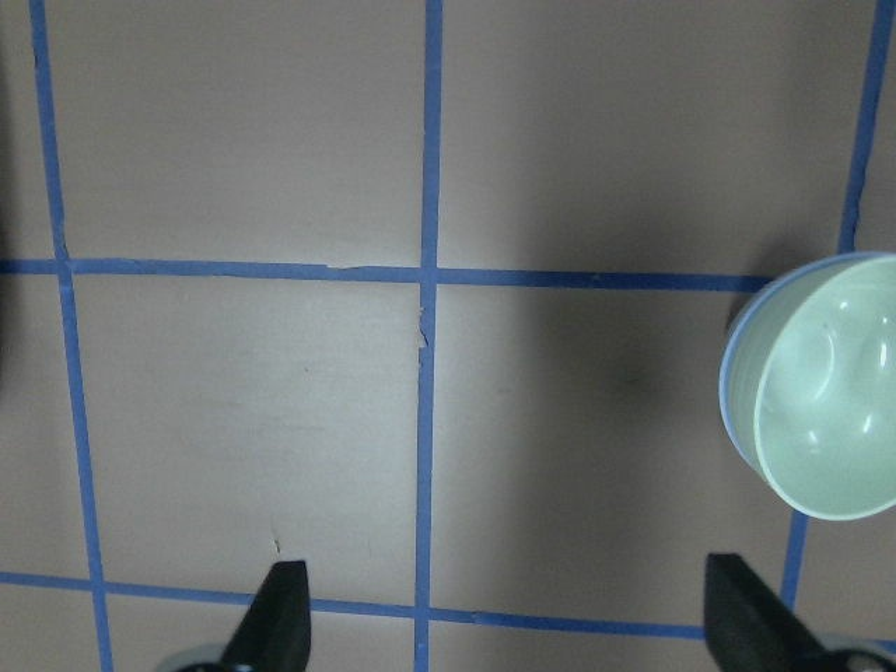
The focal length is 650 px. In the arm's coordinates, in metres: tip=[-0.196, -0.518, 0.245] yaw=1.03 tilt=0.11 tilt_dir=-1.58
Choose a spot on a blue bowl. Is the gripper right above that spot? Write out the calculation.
Blue bowl: at (732, 399)
Where the gripper would land: (513, 361)
Offset right in the picture ≈ 0.112 m
Offset up in the picture ≈ -0.006 m
Picture right, in the arm's axes = (cos(yaw), sin(yaw)) = (cos(1.03), sin(1.03)) = (0.515, 0.857)
Picture up, in the arm's axes = (-sin(yaw), cos(yaw)) = (-0.857, 0.515)
Move = offset right × picture right + offset up × picture up = 0.112 × (0.515, 0.857) + (-0.006) × (-0.857, 0.515) = (0.063, 0.093) m
Goal = tip + move = (-0.196, -0.518) + (0.063, 0.093) = (-0.133, -0.425) m
Length of the move = √(0.063² + 0.093²) = 0.112 m
Lined up (within 0.02 m)? 0.112 ≥ 0.02, so no
